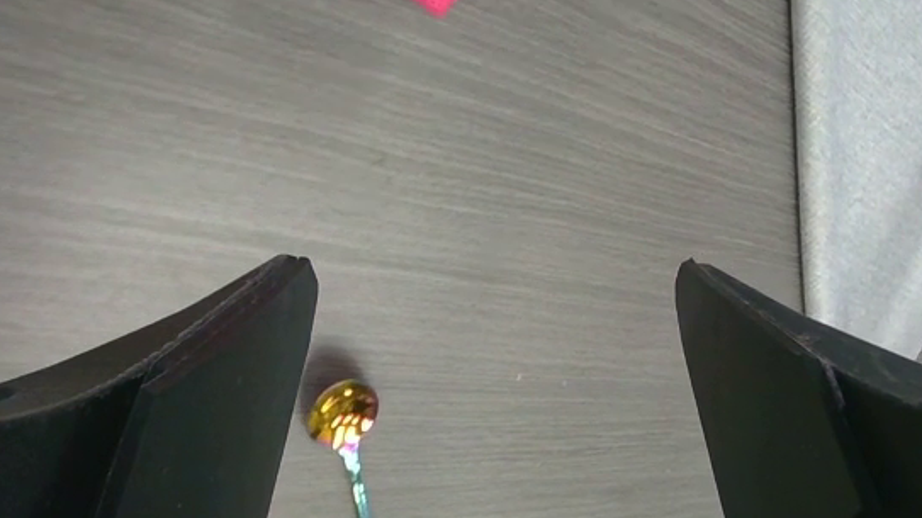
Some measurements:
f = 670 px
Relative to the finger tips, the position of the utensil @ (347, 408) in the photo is lower.
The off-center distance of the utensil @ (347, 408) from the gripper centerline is 6.9 cm to the left.
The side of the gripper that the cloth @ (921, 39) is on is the right.
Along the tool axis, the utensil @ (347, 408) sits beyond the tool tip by 3.6 cm.
